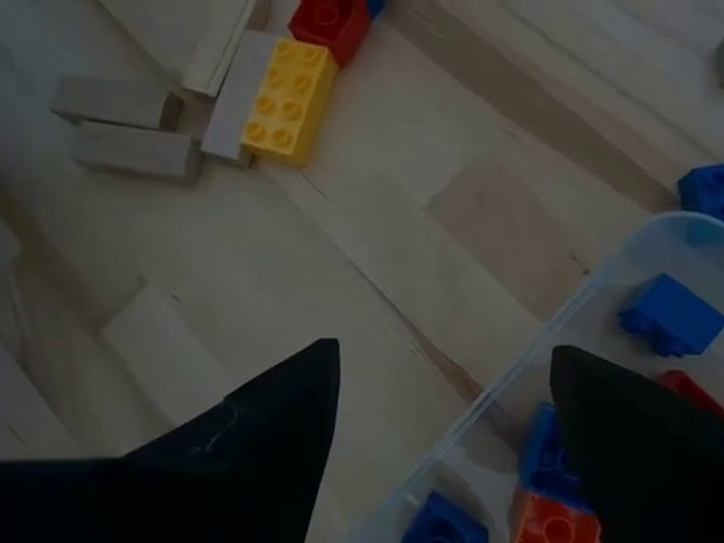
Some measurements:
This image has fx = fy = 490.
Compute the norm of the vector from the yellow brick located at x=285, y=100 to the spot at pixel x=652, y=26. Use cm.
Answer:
The straight-line distance between the yellow brick located at x=285, y=100 and the spot at pixel x=652, y=26 is 20.0 centimetres.
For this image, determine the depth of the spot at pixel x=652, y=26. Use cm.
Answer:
Along the camera's viewing axis, the spot at pixel x=652, y=26 is 24.6 centimetres out.
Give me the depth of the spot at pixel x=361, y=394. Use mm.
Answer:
Seen from the camera, the spot at pixel x=361, y=394 lies at a depth of 254 millimetres.
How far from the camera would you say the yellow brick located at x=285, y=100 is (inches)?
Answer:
The distance between the lens and the yellow brick located at x=285, y=100 is 10.6 inches.
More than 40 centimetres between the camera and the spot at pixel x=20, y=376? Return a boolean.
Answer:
False
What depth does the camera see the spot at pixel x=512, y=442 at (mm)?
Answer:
From the lens, the spot at pixel x=512, y=442 is about 233 millimetres away.
